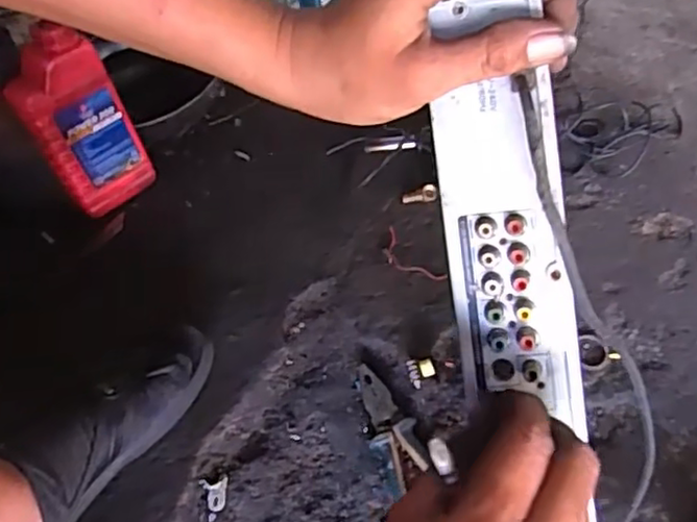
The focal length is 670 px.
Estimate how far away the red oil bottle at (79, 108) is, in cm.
78.5
